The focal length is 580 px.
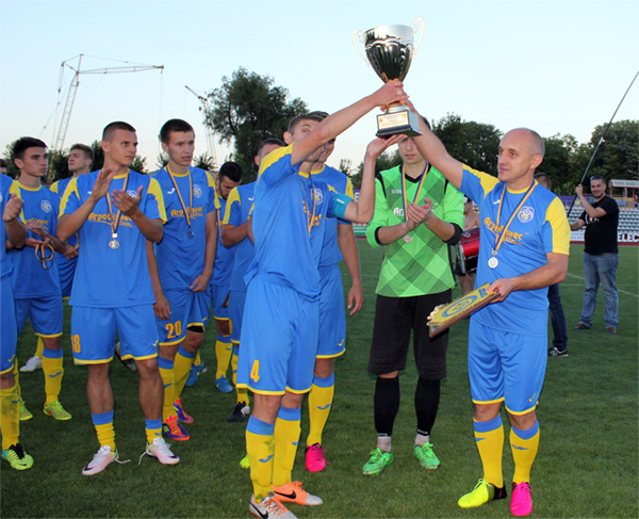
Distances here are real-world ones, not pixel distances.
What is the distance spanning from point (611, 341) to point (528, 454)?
6032 millimetres

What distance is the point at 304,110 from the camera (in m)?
67.2

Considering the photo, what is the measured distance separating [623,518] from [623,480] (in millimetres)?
619

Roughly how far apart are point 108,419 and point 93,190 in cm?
173

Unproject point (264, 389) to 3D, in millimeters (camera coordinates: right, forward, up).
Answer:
(-323, 3436, -764)

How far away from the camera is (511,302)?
3.64m

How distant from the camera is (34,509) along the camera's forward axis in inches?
143

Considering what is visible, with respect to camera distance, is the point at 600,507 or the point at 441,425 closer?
the point at 600,507

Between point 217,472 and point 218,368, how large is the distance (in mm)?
2457

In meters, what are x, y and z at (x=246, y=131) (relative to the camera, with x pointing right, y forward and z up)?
(-8.24, 66.00, 14.44)

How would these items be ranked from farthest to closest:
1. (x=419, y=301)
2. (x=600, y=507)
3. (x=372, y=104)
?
1. (x=419, y=301)
2. (x=600, y=507)
3. (x=372, y=104)

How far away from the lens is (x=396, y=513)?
3686 mm

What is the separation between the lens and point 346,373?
23.3ft

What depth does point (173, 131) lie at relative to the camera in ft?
16.5

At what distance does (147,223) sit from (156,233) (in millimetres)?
134

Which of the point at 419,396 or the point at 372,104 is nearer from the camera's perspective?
the point at 372,104

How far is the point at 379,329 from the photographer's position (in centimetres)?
449

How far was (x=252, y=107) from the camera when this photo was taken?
65750 millimetres

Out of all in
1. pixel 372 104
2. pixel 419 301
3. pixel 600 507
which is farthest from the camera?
pixel 419 301

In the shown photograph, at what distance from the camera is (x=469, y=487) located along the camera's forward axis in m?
4.07

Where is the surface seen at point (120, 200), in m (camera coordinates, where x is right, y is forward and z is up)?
(-1.34, 3.93, 0.39)

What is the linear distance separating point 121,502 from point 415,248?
8.79ft

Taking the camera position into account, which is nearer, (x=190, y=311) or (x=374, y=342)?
(x=374, y=342)
